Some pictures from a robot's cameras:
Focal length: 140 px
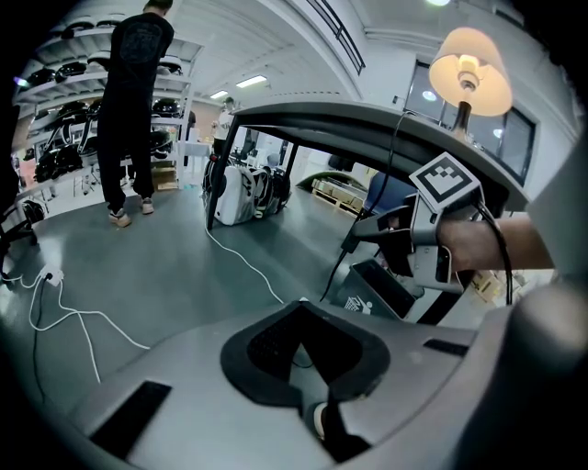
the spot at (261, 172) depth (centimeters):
99.6
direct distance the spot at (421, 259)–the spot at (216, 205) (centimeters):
96.0
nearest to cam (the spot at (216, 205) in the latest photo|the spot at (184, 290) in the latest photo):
spot at (184, 290) in the latest photo
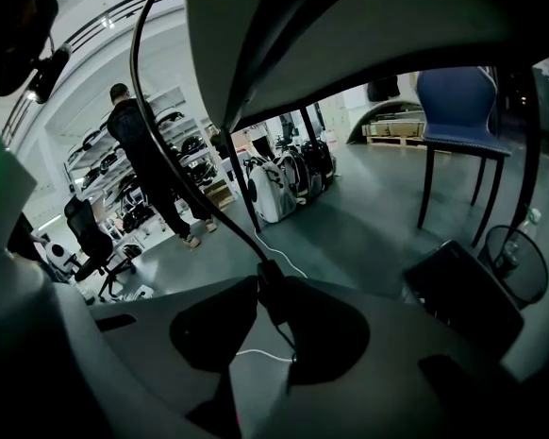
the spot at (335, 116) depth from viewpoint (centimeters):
254.8
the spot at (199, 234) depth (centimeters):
138.0
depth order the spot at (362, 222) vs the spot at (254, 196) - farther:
spot at (254, 196)
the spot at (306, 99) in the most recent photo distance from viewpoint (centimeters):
63.2
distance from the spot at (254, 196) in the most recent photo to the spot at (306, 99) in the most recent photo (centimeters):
69.1
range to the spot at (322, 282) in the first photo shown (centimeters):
76.1
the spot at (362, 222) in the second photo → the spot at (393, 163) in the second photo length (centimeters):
88.9
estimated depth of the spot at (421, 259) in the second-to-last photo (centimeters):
13.2
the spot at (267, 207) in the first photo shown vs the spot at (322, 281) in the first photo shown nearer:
spot at (322, 281) in the first photo shown
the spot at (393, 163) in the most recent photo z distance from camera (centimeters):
106.3
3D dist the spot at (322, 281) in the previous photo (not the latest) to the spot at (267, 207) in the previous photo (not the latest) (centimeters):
73.0
